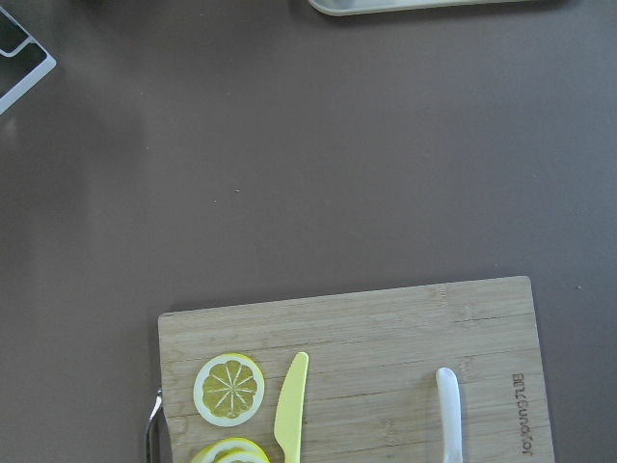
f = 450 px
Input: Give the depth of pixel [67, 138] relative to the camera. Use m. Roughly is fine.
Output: 0.41
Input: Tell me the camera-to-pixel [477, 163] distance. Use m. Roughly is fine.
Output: 0.43
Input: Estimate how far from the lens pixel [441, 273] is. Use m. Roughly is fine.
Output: 0.41
